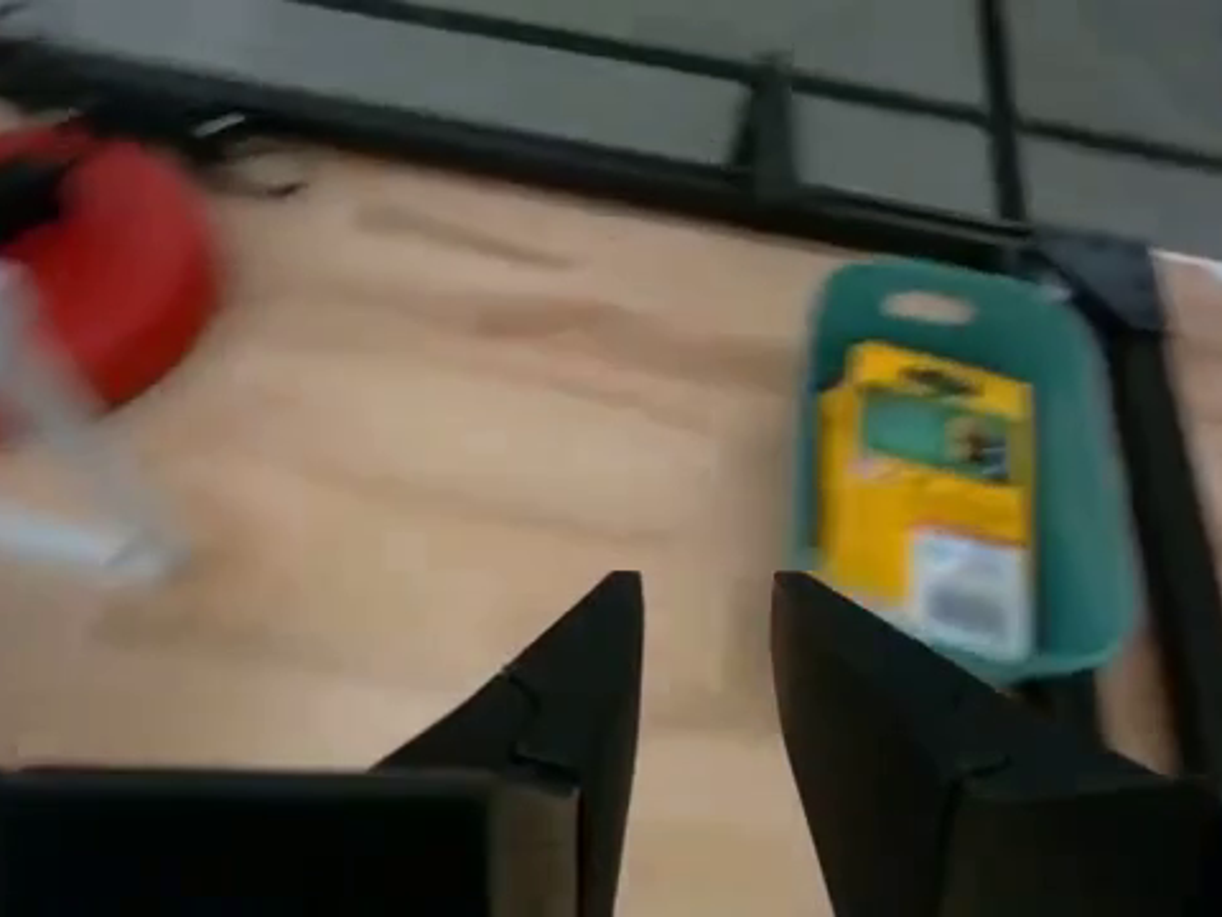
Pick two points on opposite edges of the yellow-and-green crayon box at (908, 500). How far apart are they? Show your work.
True span: about 7.7 cm
Endpoints: (821, 500), (1032, 500)
Span in the image = 1032 - 821 = 211 px
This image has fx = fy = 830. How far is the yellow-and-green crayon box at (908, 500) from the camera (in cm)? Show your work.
Distance from the camera = focal length * true span / span in the image = 830 * 7.7 / 211 = 30.3 cm
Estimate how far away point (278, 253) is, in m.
0.37
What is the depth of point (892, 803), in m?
0.07
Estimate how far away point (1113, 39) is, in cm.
201.7
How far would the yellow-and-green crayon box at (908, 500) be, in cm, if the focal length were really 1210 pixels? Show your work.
Distance from the camera = focal length * true span / span in the image = 1210 * 7.7 / 211 = 44.2 cm
